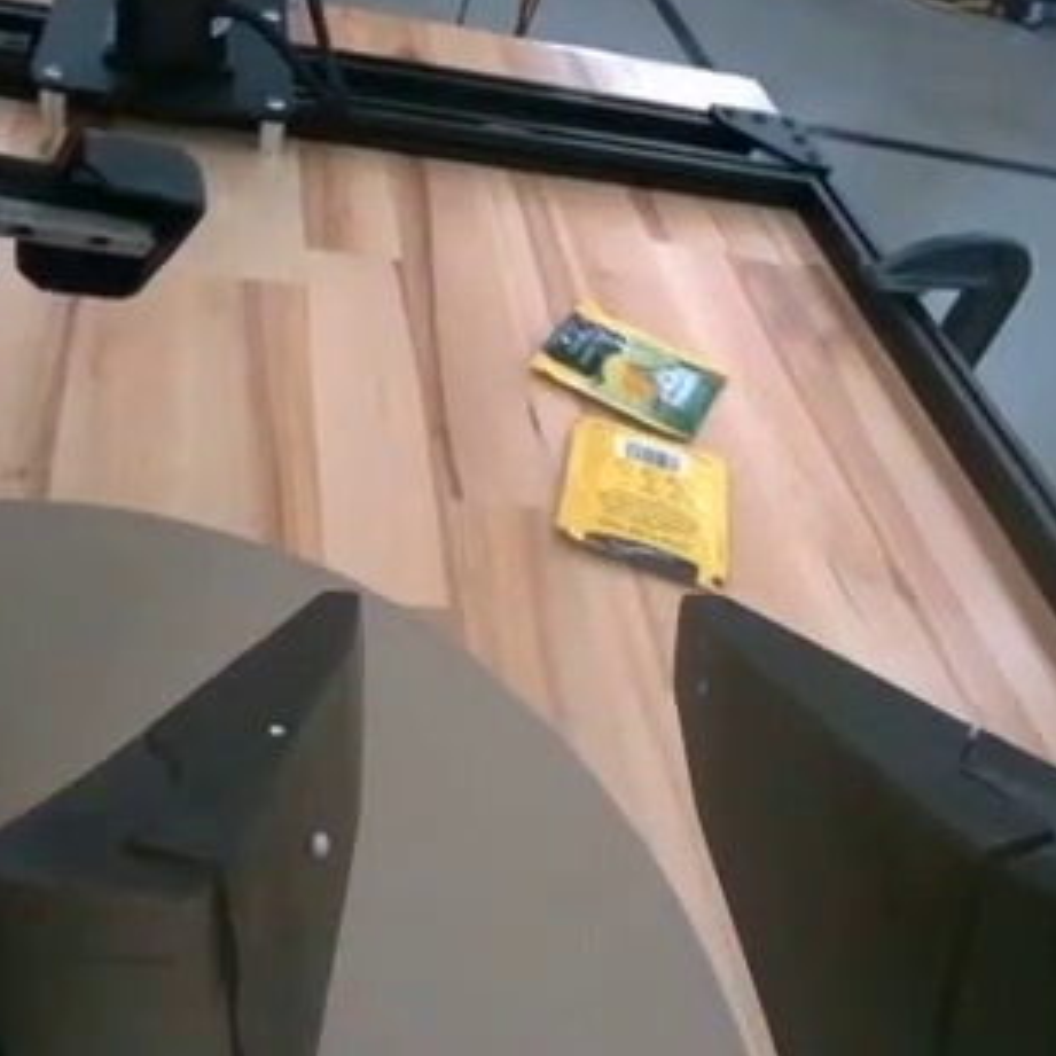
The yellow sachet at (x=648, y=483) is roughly 6.5cm across.
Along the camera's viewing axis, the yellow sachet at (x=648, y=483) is 43.7cm out.
